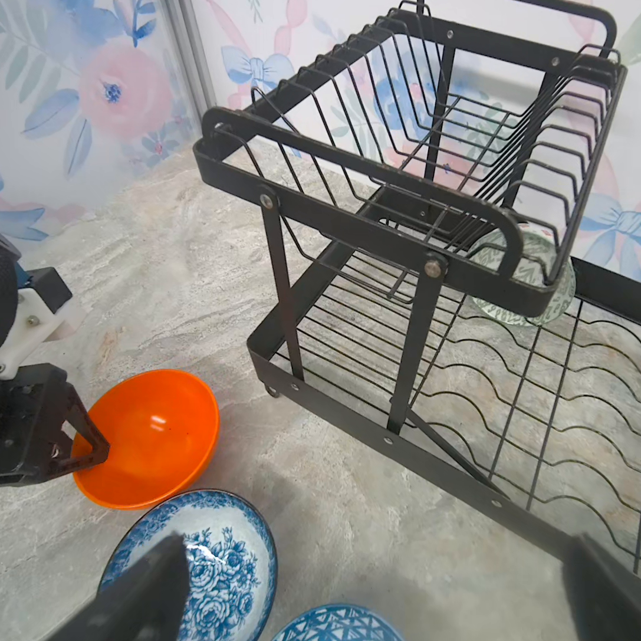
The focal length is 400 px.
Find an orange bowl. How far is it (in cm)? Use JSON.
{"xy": [156, 416], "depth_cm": 36.9}
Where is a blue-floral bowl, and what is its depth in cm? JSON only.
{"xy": [231, 554], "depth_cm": 31.8}
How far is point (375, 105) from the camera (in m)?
0.554
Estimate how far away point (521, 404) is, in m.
0.398
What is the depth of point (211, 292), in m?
0.486
